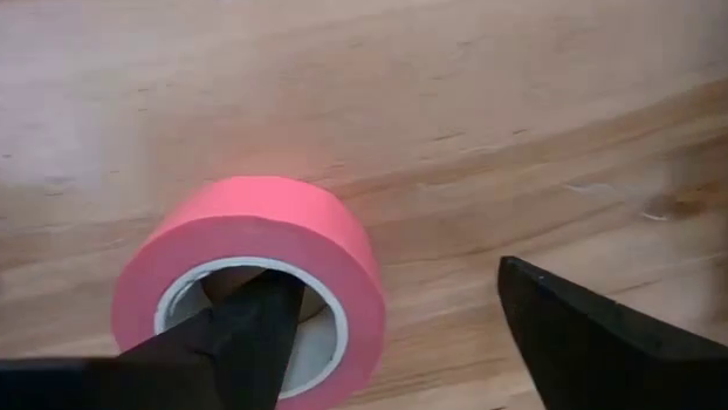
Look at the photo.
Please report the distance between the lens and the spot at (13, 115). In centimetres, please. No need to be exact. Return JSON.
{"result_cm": 9}
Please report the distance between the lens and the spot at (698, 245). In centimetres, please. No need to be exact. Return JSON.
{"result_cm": 13}
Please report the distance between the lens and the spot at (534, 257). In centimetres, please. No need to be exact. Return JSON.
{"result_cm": 12}
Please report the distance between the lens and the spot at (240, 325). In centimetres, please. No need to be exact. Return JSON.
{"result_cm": 7}
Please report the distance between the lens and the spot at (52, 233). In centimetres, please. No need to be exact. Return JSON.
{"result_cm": 11}
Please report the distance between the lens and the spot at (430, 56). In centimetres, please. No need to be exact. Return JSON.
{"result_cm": 10}
